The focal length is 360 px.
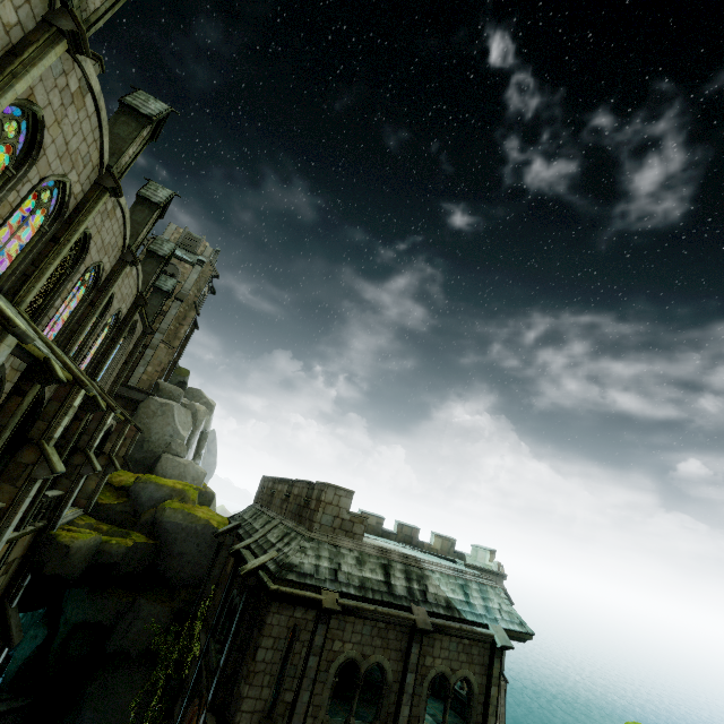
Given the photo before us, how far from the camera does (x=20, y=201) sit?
36.4 feet

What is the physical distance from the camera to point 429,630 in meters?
13.1

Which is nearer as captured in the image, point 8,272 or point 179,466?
point 8,272

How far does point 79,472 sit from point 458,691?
20.6m

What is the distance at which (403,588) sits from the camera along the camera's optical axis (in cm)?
1415

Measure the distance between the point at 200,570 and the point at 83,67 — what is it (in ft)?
79.1

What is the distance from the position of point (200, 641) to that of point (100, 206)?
767 inches

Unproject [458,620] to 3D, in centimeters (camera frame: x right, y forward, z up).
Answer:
(384, 1437, -1026)

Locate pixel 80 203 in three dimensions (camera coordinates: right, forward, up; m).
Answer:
(-10.87, 14.00, 6.15)

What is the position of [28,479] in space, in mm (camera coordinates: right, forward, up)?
(-10368, 11266, -3644)

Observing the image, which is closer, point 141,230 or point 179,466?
point 141,230

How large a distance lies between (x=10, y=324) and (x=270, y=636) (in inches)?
441

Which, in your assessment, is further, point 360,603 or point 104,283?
point 104,283

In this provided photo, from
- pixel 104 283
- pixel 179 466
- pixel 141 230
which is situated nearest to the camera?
pixel 104 283

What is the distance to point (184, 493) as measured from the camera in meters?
24.5

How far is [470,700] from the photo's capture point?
44.6 ft

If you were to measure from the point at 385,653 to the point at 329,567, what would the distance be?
134 inches

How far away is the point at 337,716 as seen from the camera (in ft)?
46.1

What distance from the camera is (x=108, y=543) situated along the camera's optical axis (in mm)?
18641

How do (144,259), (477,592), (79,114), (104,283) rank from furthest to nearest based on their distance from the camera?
1. (144,259)
2. (104,283)
3. (477,592)
4. (79,114)

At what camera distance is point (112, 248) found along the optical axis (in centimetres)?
1841

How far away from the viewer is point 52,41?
30.3 ft

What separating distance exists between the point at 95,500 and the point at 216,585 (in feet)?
30.2
